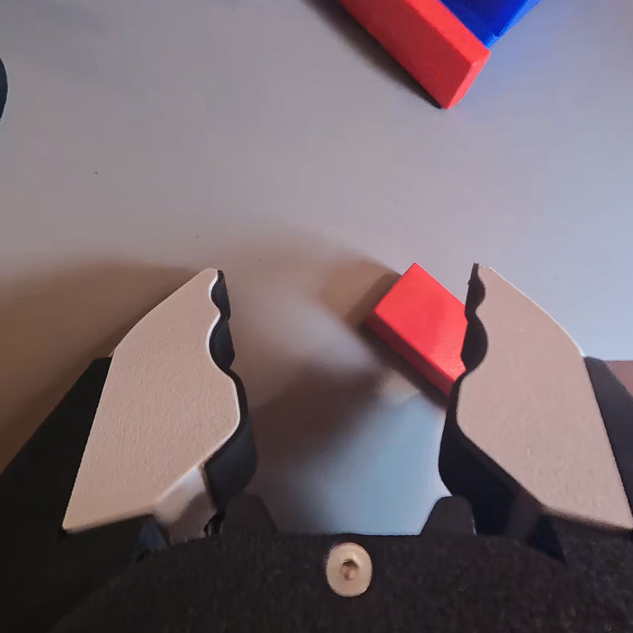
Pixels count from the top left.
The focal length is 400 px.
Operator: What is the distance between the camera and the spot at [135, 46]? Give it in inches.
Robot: 6.8 inches
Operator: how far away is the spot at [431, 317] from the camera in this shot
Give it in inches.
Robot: 5.7 inches
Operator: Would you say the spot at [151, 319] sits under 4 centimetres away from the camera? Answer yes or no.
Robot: no
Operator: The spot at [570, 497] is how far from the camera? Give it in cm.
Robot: 6.0 centimetres
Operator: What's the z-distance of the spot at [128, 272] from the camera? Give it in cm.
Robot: 14.7 centimetres
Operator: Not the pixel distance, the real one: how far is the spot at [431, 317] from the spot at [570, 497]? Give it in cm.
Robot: 9.0 centimetres
